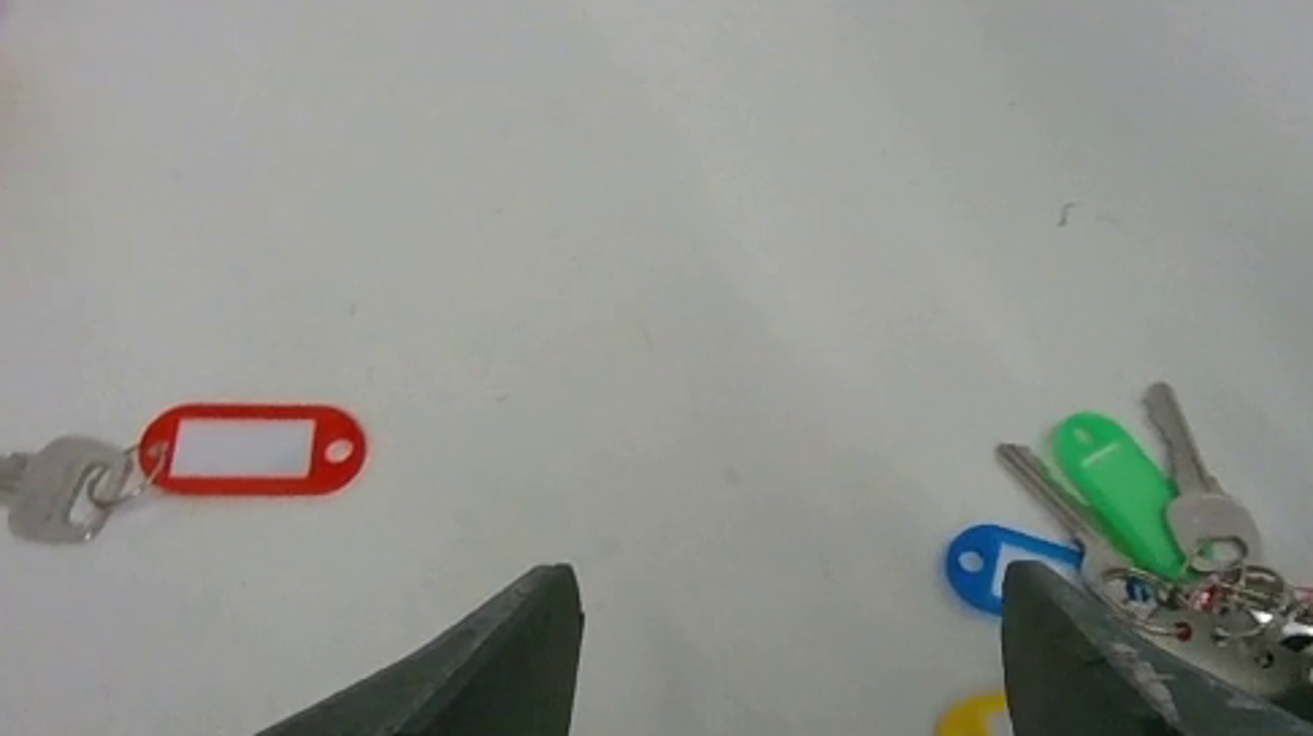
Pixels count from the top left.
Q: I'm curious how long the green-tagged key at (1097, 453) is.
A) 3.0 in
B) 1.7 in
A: B
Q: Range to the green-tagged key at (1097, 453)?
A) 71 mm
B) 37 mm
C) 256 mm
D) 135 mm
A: C
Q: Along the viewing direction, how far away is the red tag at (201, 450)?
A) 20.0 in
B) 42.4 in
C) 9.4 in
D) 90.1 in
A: C
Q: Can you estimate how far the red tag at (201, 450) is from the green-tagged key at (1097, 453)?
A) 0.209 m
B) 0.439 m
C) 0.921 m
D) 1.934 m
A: A
